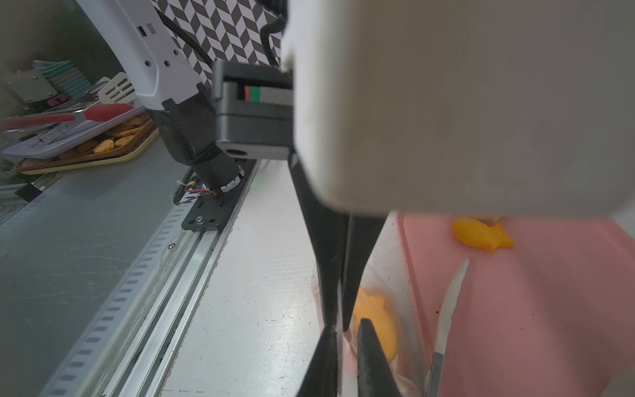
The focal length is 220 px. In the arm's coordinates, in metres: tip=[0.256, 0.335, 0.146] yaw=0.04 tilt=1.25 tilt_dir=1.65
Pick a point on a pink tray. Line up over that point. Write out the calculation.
Pink tray: at (543, 330)
Where the gripper would land: (352, 389)
Error right in the image ~ 0.171 m
Error up in the image ~ 0.037 m
Image right, in the arm's axes = (cos(yaw), sin(yaw)) = (cos(0.04), sin(0.04)) = (0.999, 0.040)
Image up, in the arm's axes = (-sin(yaw), cos(yaw)) = (-0.040, 0.999)
Move = error right * image right + error up * image up = 0.171 * (0.999, 0.040) + 0.037 * (-0.040, 0.999) = (0.169, 0.044) m
New position = tip + move = (0.256, 0.335) + (0.169, 0.044) = (0.425, 0.379) m
Length of the move = sqrt(0.169**2 + 0.044**2) = 0.175 m
Lined up to begin with (within 0.02 m)? 0.175 >= 0.02, so no
